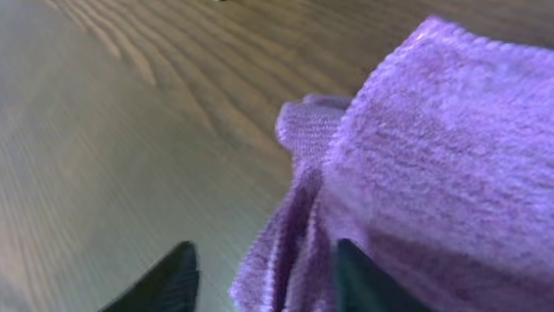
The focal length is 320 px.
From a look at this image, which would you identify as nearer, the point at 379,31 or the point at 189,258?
the point at 189,258

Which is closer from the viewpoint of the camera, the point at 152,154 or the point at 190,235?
the point at 190,235

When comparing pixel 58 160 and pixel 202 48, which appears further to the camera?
pixel 58 160

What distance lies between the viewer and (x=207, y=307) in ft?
0.548

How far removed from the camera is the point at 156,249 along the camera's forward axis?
19.1cm

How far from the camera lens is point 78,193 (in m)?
0.236

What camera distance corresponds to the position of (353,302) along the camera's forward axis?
0.210 ft

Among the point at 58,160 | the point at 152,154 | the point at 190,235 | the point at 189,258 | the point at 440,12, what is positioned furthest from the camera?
the point at 58,160

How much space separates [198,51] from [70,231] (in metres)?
0.163

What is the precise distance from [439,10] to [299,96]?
0.082 metres

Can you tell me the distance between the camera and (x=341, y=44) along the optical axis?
7.01 inches

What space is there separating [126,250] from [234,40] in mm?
156

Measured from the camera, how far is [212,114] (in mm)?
202

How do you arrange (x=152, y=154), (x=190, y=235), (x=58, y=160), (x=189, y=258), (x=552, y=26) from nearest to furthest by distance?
(x=189, y=258) → (x=552, y=26) → (x=190, y=235) → (x=152, y=154) → (x=58, y=160)

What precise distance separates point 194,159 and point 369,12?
0.134m

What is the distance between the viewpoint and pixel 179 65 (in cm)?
22.9

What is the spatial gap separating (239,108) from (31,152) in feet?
0.734

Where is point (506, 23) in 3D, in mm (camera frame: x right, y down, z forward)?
(103, -60, 146)

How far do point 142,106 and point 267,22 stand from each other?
11.2 cm

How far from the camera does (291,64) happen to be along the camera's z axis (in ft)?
0.618

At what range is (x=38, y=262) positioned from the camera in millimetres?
234

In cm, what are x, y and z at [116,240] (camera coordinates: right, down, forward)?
(-10.7, 5.6, 20.6)

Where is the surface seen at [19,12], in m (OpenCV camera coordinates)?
(-0.338, -0.188, 0.390)
